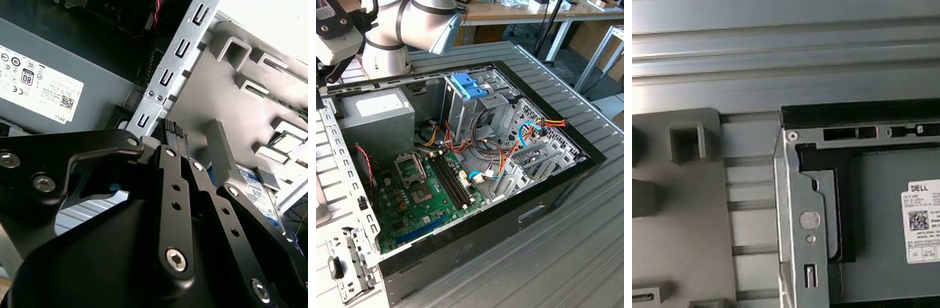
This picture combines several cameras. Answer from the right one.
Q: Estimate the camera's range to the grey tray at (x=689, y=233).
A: It's 35.9 centimetres away.
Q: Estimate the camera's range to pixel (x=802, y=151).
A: It's 20.8 centimetres away.
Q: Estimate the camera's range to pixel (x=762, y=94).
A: It's 38.0 centimetres away.
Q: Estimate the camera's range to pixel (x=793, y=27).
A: It's 38.8 centimetres away.
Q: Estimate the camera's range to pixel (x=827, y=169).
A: It's 20.7 centimetres away.
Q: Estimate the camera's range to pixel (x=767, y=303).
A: It's 36.2 centimetres away.
